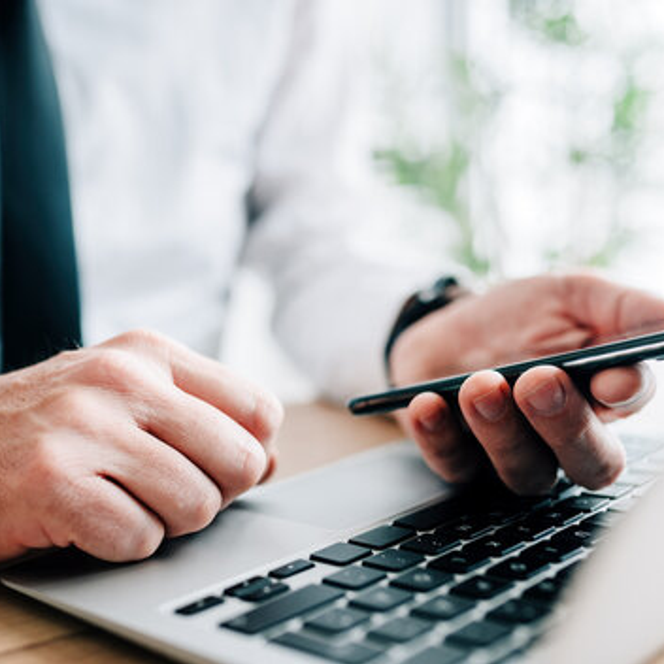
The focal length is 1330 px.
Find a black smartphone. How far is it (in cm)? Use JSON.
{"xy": [580, 361], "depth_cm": 49.5}
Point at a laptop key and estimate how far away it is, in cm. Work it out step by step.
Location: (283, 608)
Edge pixels: (227, 629), (338, 589)
Apparent size = sqrt((338 - 227)^2 + (629 - 589)^2) = 118 px
Actual size ≈ 3.6 cm
Distance from the camera = focal length * actual size / apparent size = 1330 * 3.6 / 118 = 40.6 cm
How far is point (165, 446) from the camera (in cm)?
48.2
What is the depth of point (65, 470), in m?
0.463
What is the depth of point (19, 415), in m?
0.487
